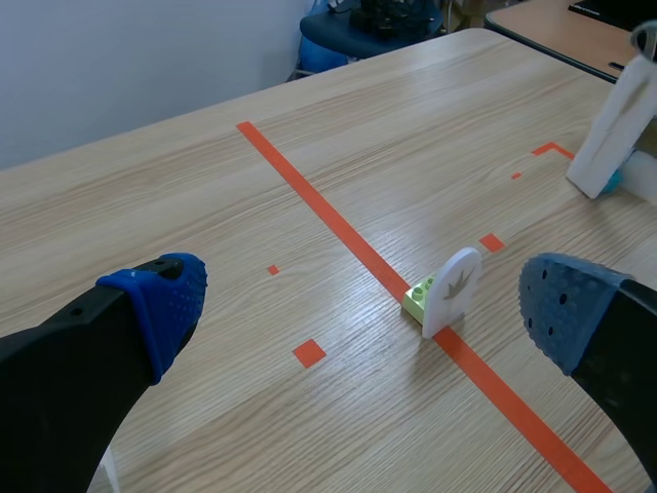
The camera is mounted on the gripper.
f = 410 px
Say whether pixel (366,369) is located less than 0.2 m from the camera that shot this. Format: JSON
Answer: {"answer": false}
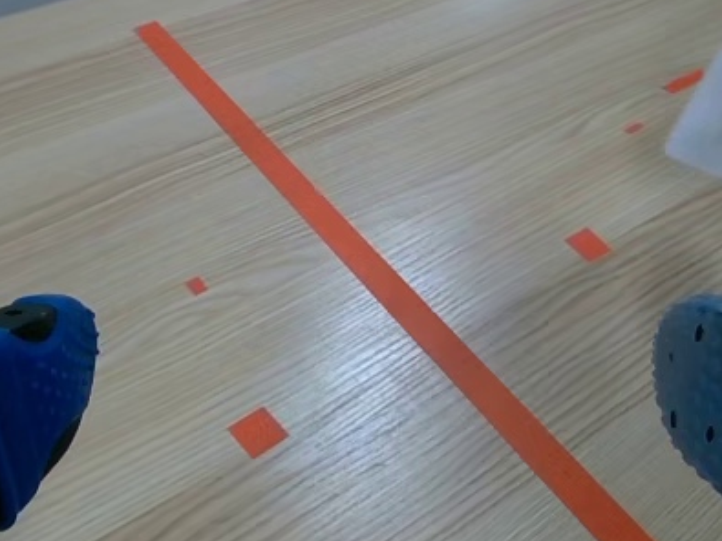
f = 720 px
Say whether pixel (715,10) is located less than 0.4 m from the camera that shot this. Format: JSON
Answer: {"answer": false}
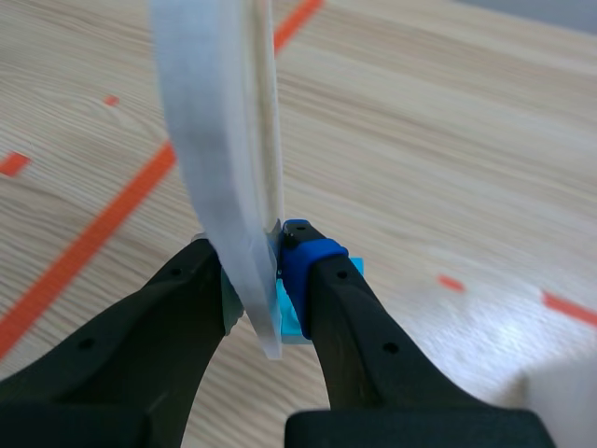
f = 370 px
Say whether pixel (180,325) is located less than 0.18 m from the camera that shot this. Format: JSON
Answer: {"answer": true}
